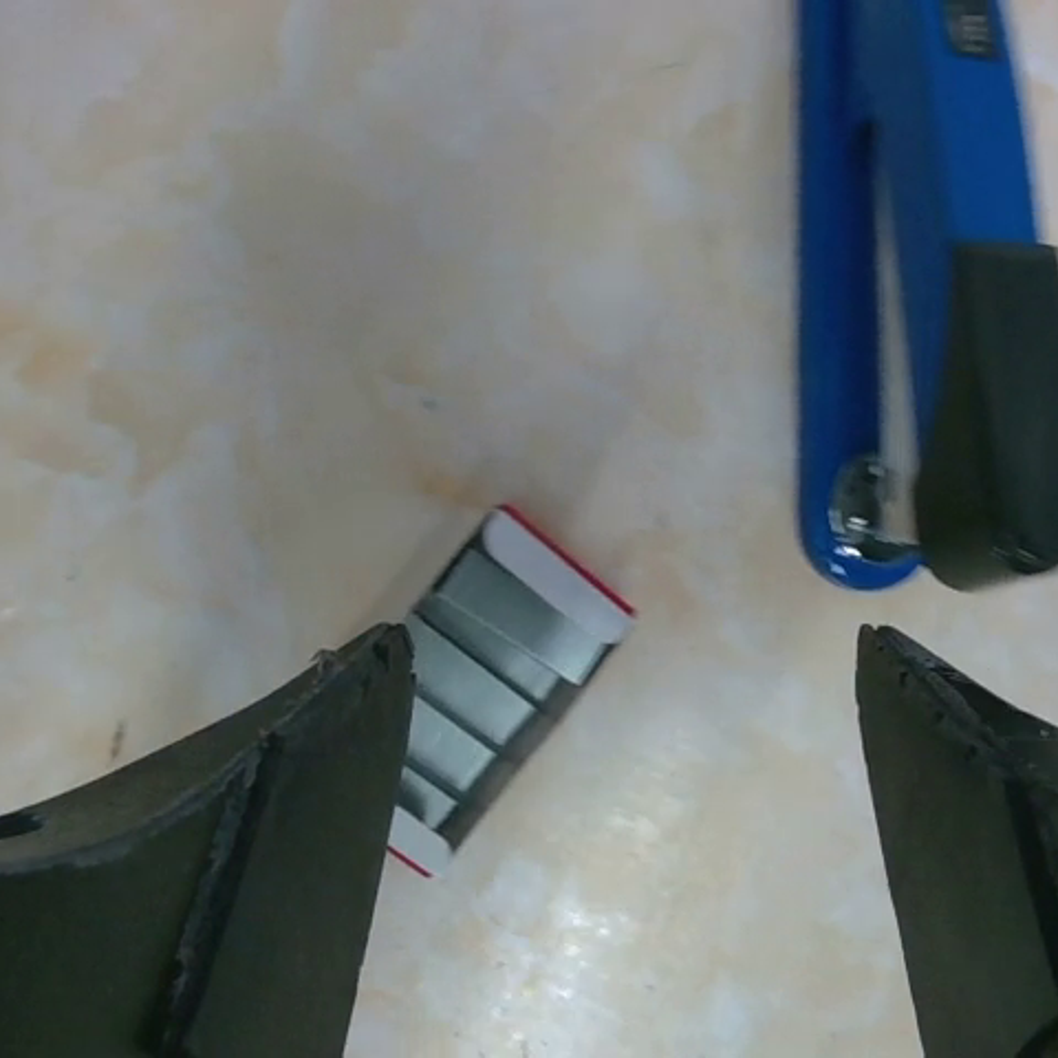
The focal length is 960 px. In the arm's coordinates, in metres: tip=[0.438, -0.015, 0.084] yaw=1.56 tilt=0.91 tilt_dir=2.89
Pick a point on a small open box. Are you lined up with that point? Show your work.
Small open box: pixel (516, 640)
Where the gripper would land, going straight down: (551, 619)
Error right in the image ≈ -0.008 m
Error up in the image ≈ -0.004 m
Image right, in the arm's axes = (cos(yaw), sin(yaw)) = (cos(1.56), sin(1.56)) = (0.011, 1.000)
Image up, in the arm's axes = (-sin(yaw), cos(yaw)) = (-1.000, 0.011)
Move = error right × image right + error up × image up = -0.008 × (0.011, 1.000) + (-0.004) × (-1.000, 0.011) = (0.004, -0.008) m
Target = tip + move = (0.438, -0.015) + (0.004, -0.008) = (0.442, -0.023) m
Length of the move = √(0.004² + (-0.008)²) = 0.009 m
Lined up (within 0.02 m)? 0.009 < 0.02, so yes
